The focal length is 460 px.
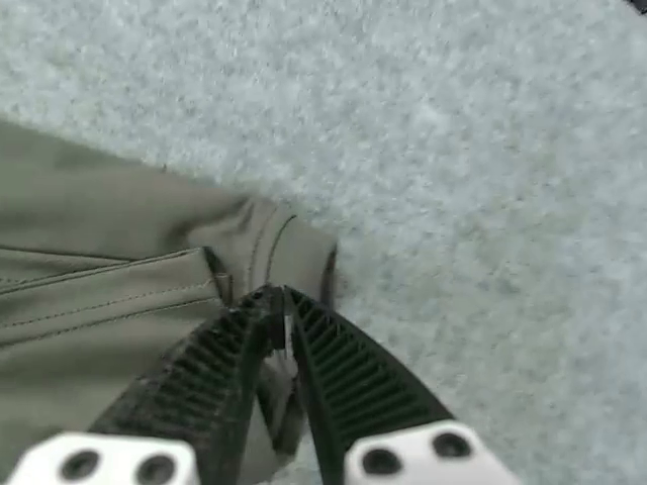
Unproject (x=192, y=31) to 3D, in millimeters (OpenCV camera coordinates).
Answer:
(-50, -82, 184)

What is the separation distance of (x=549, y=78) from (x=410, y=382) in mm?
171

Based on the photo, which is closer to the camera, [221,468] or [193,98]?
[221,468]

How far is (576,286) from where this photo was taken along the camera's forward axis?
204 mm

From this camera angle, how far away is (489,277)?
19.9 centimetres

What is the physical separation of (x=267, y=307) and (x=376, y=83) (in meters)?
0.117

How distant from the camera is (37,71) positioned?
175mm

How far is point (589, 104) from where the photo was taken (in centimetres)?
20.7

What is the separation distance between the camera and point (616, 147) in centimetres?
20.9

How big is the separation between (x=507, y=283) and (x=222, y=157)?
13.2 centimetres

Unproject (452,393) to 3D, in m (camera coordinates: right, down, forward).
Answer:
(0.058, 0.068, 0.199)

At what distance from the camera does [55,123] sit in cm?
17.5

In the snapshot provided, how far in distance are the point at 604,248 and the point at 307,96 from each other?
0.148m

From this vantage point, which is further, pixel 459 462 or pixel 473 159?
pixel 473 159

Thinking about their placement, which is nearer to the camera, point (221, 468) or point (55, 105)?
point (221, 468)

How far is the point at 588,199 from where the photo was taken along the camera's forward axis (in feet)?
0.676

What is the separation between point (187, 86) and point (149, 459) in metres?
0.149

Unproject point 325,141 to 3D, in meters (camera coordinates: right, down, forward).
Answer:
(0.003, -0.040, 0.191)

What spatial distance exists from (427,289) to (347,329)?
0.308ft

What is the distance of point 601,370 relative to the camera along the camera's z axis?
0.675 feet

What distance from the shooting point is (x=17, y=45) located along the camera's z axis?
0.570ft
